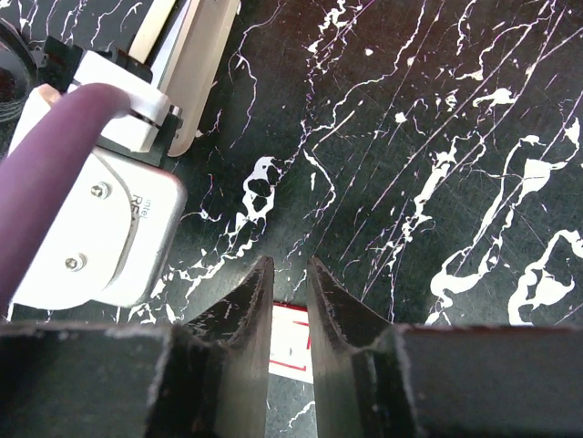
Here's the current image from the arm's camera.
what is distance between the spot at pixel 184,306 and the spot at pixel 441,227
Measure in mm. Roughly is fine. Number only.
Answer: 170
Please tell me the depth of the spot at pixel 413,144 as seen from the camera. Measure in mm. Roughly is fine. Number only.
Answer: 211
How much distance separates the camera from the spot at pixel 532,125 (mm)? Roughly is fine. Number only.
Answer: 195
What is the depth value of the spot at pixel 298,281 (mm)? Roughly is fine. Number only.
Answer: 220
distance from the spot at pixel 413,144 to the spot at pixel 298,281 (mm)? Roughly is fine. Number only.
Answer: 107
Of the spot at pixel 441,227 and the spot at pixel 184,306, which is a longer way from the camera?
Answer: spot at pixel 184,306
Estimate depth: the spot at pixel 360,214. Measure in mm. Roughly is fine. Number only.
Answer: 215
